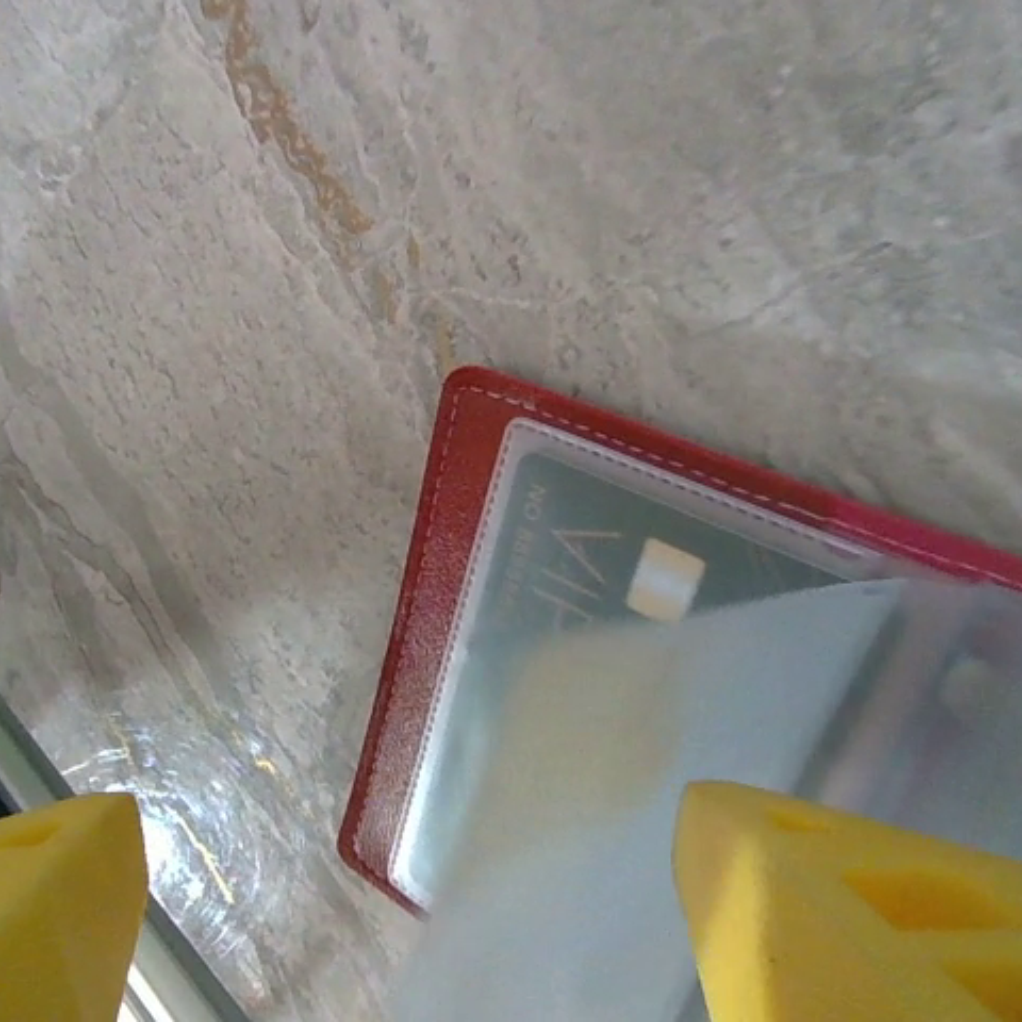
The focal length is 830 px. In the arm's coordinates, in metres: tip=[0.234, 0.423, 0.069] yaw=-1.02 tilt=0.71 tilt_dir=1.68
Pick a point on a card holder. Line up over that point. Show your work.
Card holder: at (441, 618)
Where the gripper would land: (581, 706)
Offset right in the picture: about -0.028 m
Offset up in the picture: about 0.008 m
Picture right, in the arm's axes = (cos(yaw), sin(yaw)) = (cos(-1.02), sin(-1.02)) = (0.523, -0.852)
Picture up, in the arm's axes = (-sin(yaw), cos(yaw)) = (0.852, 0.523)
Move = offset right * picture right + offset up * picture up = -0.028 * (0.523, -0.852) + 0.008 * (0.852, 0.523) = (-0.008, 0.028) m
Goal = tip + move = (0.234, 0.423) + (-0.008, 0.028) = (0.226, 0.451) m
Distance to move = sqrt((-0.008)^2 + 0.028^2) = 0.029 m
Lined up before moving (within 0.02 m)? 0.029 >= 0.02, so no
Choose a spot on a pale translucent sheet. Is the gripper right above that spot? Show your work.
Pale translucent sheet: at (718, 746)
Where the gripper would land: (581, 706)
Offset right in the picture: about 0.021 m
Offset up in the picture: about -0.001 m
Picture right, in the arm's axes = (cos(yaw), sin(yaw)) = (cos(-1.02), sin(-1.02)) = (0.523, -0.852)
Picture up, in the arm's axes = (-sin(yaw), cos(yaw)) = (0.852, 0.523)
Move = offset right * picture right + offset up * picture up = 0.021 * (0.523, -0.852) + (-0.001) * (0.852, 0.523) = (0.010, -0.018) m
Goal = tip + move = (0.234, 0.423) + (0.010, -0.018) = (0.244, 0.405) m
Distance to move = sqrt(0.010^2 + (-0.018)^2) = 0.021 m
Lined up (within 0.02 m)? 0.021 >= 0.02, so no
